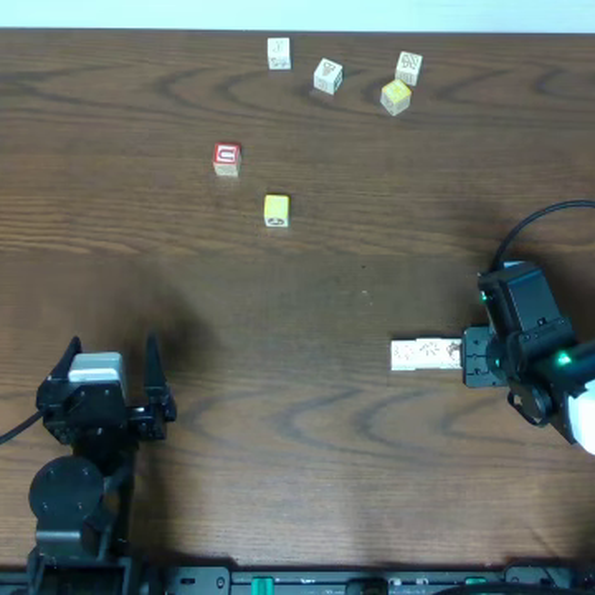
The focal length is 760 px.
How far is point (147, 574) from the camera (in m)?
0.70
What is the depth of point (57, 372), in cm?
71.3
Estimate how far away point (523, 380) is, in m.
0.65
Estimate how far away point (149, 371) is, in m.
0.72
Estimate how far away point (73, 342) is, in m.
0.74
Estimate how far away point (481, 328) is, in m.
0.79
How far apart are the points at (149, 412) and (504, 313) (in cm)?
34.0
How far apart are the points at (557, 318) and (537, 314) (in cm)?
1.9
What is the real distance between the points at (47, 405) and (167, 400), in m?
0.11
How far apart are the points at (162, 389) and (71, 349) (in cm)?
10.7
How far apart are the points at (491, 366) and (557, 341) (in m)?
0.12
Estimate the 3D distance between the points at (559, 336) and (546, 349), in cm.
1.7
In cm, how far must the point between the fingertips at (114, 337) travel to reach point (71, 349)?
4.4
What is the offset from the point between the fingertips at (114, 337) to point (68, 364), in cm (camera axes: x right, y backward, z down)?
-3.3, 3.8, 2.3
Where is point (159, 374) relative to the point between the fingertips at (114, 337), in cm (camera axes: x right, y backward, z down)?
5.5, 4.5, 3.2
